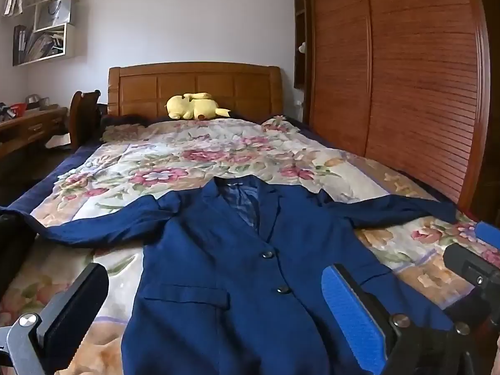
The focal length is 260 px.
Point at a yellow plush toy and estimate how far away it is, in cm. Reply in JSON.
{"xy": [198, 106], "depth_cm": 176.7}
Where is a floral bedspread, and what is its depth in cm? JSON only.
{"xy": [159, 158], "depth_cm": 108.1}
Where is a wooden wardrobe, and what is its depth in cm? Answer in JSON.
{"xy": [412, 76], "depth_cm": 72.8}
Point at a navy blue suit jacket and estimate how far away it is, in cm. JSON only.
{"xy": [235, 340], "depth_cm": 26.4}
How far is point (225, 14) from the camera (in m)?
1.719
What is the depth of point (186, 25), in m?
1.719
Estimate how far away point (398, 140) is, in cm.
89.9
